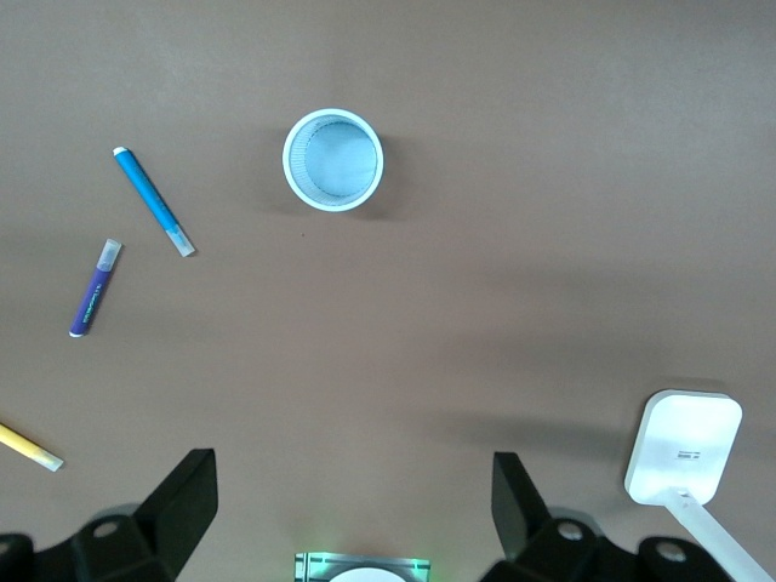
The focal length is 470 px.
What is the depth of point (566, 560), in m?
0.095
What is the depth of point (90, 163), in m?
0.513
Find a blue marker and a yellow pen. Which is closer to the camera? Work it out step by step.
Blue marker: at (153, 201), depth ≈ 51.7 cm
Yellow pen: at (30, 448), depth ≈ 60.8 cm
Compare the depths: 51.7 < 60.8
Closer: blue marker
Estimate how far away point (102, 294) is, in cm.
55.5
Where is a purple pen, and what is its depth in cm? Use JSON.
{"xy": [96, 290], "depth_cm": 54.5}
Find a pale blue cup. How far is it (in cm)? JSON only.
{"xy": [334, 161], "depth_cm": 51.2}
